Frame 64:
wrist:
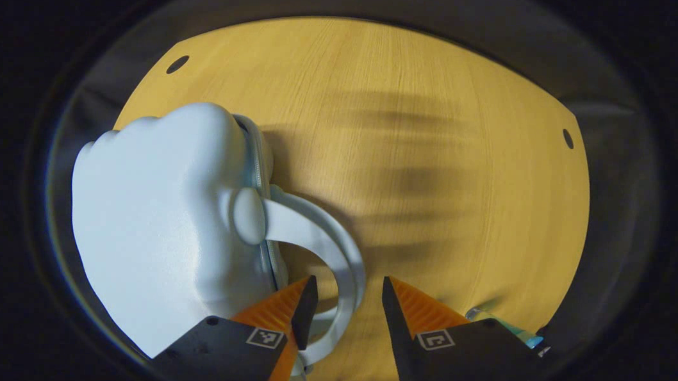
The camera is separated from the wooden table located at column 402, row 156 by 21.1 cm.
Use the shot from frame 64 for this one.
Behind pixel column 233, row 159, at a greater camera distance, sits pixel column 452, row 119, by 11.0 cm.
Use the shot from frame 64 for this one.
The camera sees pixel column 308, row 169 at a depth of 20.8 cm.
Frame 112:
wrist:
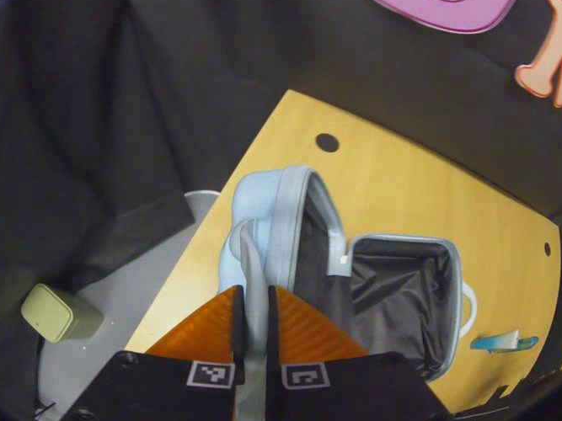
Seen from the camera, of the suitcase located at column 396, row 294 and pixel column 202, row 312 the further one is the suitcase located at column 396, row 294.
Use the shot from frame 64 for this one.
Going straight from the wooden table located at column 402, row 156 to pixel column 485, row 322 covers 19.0 cm.
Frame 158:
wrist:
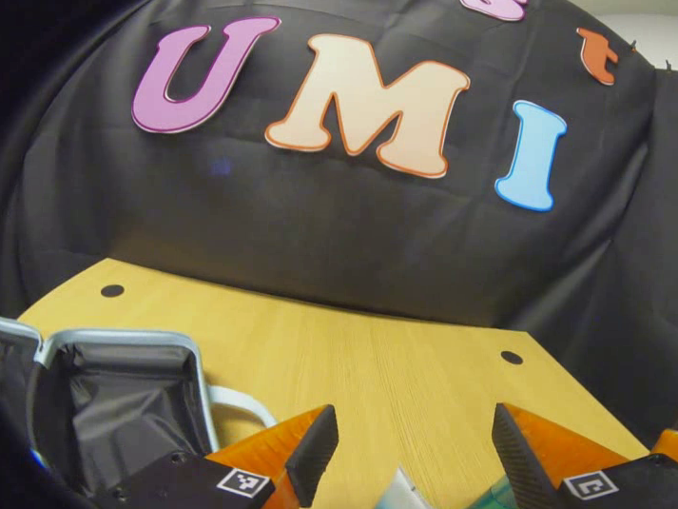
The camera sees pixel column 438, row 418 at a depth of 33.5 cm.
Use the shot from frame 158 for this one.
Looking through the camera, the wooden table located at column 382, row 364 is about 45.4 cm away.
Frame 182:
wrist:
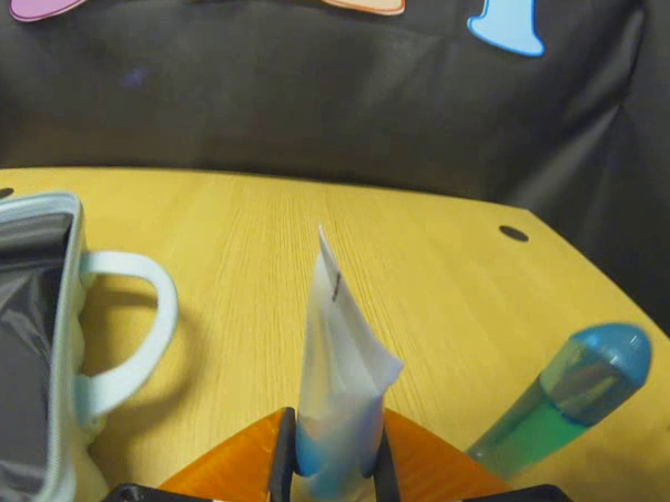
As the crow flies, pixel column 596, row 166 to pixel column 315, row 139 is 61.1 cm.
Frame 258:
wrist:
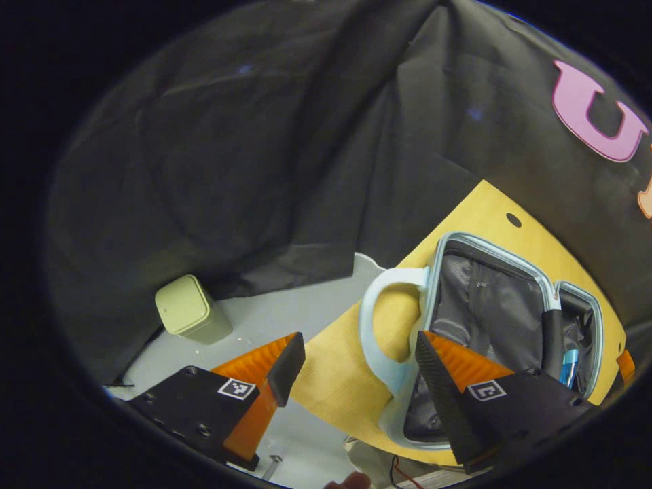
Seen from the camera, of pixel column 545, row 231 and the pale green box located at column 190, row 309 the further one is the pale green box located at column 190, row 309.
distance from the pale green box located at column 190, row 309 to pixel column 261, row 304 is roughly 39.9 cm
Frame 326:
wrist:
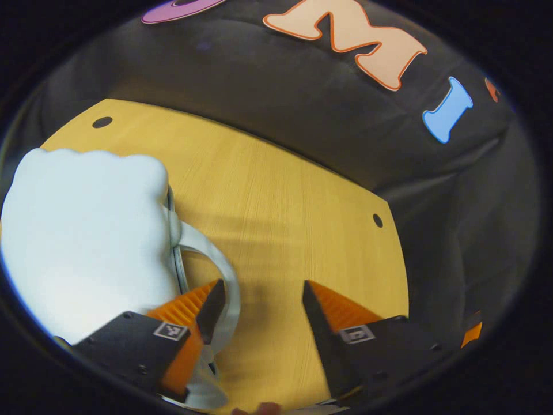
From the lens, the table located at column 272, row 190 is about 38.0 cm away.
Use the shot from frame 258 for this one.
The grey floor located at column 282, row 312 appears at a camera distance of 95.3 cm.
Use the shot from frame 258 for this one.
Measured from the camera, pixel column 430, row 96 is 44.4 cm away.
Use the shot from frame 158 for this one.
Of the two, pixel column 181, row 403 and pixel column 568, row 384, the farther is pixel column 568, row 384.
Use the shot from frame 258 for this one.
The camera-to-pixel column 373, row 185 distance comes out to 77.4 cm.
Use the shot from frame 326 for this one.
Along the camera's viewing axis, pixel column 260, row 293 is 24.6 cm out.
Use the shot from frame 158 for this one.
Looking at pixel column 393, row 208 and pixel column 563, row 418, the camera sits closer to pixel column 563, row 418.
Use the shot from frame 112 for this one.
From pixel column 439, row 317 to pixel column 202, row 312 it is 43.2 cm.
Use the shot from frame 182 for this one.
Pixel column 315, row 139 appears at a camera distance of 53.0 cm.
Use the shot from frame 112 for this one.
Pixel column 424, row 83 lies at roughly 43.3 cm from the camera.
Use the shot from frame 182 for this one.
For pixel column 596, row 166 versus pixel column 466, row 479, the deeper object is pixel column 596, row 166.
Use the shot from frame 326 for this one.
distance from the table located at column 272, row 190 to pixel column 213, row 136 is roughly 20.3 cm
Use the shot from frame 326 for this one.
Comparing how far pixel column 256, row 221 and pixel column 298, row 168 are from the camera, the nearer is pixel column 256, row 221.
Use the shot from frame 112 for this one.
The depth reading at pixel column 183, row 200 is 105.9 cm.
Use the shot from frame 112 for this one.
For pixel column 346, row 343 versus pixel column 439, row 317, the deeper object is pixel column 439, row 317.
